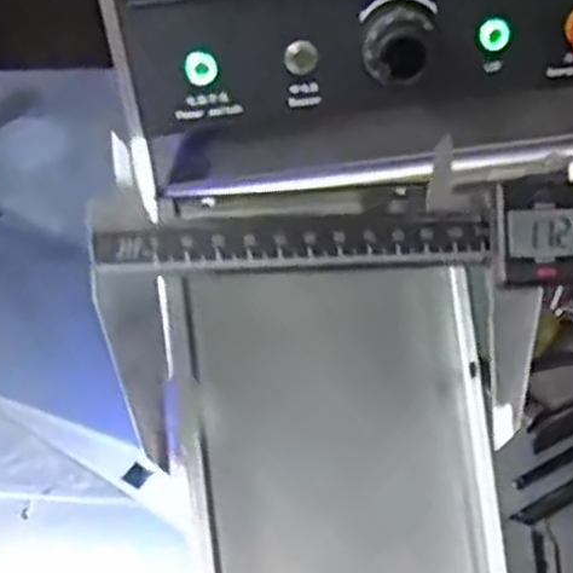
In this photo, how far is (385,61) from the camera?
0.697 m

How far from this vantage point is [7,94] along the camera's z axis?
2.971 ft

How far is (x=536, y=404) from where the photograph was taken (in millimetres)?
662

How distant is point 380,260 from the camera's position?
0.303m

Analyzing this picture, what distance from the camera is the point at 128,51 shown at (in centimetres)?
69.7

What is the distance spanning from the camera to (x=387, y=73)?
702 mm

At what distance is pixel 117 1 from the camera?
67.9 centimetres

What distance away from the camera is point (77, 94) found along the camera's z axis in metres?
0.889

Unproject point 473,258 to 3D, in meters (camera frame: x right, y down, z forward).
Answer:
(0.064, -0.009, 0.307)

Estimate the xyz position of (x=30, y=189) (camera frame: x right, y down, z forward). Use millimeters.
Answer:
(-223, -82, 830)

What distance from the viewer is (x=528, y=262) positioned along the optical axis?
0.302 m
